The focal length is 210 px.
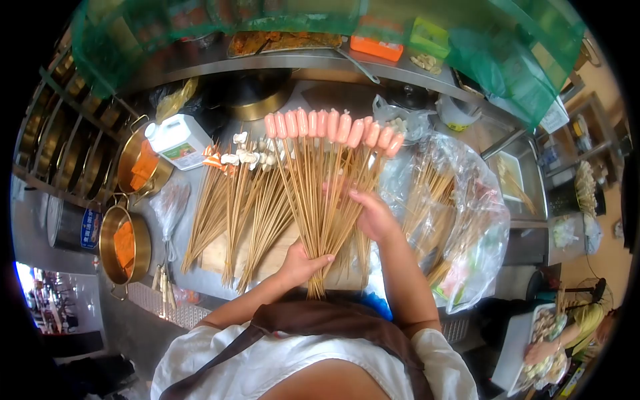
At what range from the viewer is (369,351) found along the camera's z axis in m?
0.186

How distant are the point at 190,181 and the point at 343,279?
573 millimetres

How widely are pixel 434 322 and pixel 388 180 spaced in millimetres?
408

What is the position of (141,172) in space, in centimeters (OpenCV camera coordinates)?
(-66.2, -10.5, 51.9)

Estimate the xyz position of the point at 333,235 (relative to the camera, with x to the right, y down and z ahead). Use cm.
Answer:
(1.7, 6.5, 39.1)

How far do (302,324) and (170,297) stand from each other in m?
0.539

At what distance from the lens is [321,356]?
0.186 metres

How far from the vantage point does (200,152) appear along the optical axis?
0.529 metres

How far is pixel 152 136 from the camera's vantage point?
1.296ft

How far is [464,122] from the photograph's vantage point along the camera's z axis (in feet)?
2.055

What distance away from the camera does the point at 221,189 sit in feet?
1.691

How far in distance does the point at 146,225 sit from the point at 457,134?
1272mm

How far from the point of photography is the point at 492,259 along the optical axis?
1.325ft

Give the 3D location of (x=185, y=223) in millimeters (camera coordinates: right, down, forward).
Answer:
(-457, 75, 566)

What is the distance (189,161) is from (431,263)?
0.802 m

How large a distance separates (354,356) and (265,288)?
223mm

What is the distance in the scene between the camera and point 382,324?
0.813ft

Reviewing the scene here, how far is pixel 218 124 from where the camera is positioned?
1.888ft
